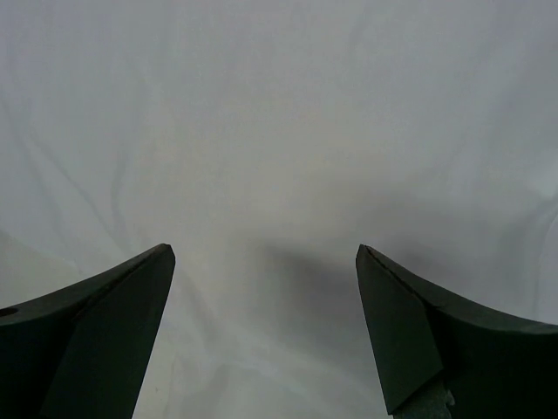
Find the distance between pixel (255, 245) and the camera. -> Approximately 27.0 cm
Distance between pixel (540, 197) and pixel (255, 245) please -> Approximately 19.2 cm
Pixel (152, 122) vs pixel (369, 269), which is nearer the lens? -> Pixel (369, 269)
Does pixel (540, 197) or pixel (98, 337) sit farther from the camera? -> Pixel (540, 197)
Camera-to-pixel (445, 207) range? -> Approximately 22.1 cm
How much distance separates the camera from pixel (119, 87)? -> Approximately 29.1 cm
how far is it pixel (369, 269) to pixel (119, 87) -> Approximately 26.8 cm
